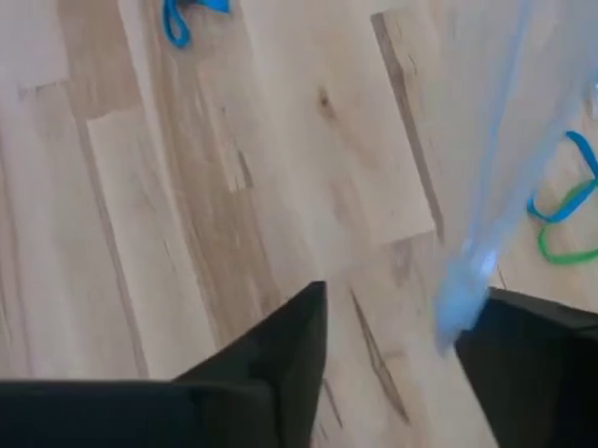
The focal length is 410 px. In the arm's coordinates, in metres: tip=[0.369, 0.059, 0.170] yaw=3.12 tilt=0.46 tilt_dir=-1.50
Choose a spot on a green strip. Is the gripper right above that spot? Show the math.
Green strip: at (576, 256)
Spot straight below the gripper: (375, 276)
Offset right in the picture ≈ 0.142 m
Offset up in the picture ≈ 0.014 m
Picture right, in the arm's axes = (cos(yaw), sin(yaw)) = (cos(3.12), sin(3.12)) = (-1.000, 0.022)
Picture up, in the arm's axes = (-sin(yaw), cos(yaw)) = (-0.022, -1.000)
Move = offset right × picture right + offset up × picture up = 0.142 × (-1.000, 0.022) + 0.014 × (-0.022, -1.000) = (-0.142, -0.011) m
Target = tip + move = (0.369, 0.059) + (-0.142, -0.011) = (0.227, 0.048) m
Length of the move = √((-0.142)² + (-0.011)²) = 0.142 m
Lined up (within 0.02 m)? 0.142 ≥ 0.02, so no
